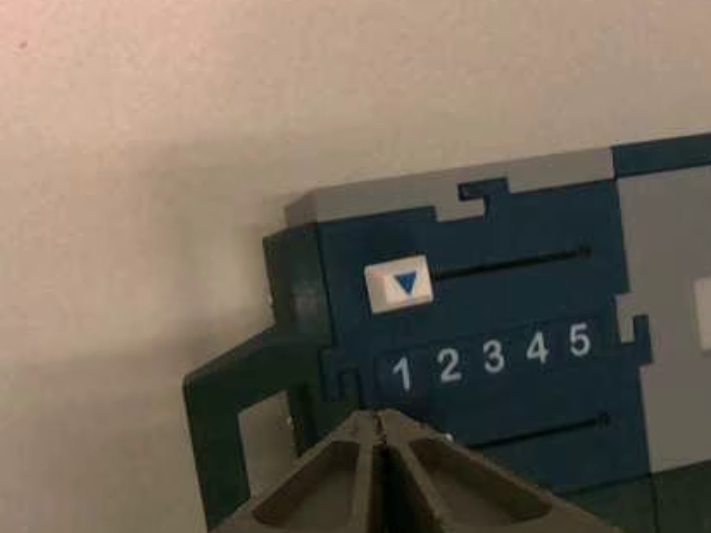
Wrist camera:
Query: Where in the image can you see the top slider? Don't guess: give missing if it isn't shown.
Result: 399,285
